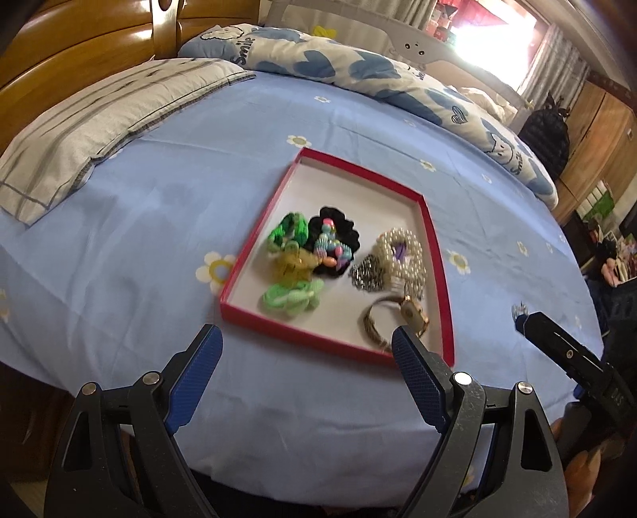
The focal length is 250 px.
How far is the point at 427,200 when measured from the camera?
1.330 feet

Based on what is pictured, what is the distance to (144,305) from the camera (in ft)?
0.565

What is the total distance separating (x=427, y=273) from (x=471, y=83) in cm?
201.9

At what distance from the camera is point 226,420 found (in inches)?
5.61

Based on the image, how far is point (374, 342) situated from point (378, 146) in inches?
17.31

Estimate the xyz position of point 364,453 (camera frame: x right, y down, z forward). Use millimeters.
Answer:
(44, 149, 146)

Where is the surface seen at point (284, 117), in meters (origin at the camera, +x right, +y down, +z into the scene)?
(-0.049, -0.312, 0.461)

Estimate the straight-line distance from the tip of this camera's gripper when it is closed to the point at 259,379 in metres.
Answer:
0.073

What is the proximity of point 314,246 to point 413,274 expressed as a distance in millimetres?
108

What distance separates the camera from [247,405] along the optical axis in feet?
0.502

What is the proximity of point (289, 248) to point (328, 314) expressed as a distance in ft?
0.226

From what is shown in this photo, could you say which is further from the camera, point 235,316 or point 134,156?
point 134,156

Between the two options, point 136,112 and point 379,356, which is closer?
point 379,356

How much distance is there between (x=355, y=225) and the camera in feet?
1.001

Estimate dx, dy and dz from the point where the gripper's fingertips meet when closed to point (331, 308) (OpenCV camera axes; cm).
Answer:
(2.2, 0.7, 9.1)

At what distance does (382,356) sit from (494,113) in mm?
1934

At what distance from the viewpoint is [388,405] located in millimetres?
174

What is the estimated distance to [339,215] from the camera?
0.274 m

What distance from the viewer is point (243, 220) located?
0.259m

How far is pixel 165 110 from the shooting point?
36.2 cm

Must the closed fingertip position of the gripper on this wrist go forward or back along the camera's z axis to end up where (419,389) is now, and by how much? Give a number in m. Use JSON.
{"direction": "back", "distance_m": 0.052}

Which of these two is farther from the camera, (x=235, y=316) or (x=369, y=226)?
(x=369, y=226)

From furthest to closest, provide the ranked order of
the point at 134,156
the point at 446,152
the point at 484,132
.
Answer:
1. the point at 484,132
2. the point at 446,152
3. the point at 134,156

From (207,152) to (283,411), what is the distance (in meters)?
0.353

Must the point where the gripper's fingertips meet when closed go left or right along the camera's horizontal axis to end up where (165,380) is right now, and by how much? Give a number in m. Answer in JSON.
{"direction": "left", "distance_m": 0.049}

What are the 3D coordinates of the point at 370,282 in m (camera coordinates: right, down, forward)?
(0.065, 0.020, 0.249)

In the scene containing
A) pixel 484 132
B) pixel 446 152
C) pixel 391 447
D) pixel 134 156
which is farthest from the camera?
pixel 484 132
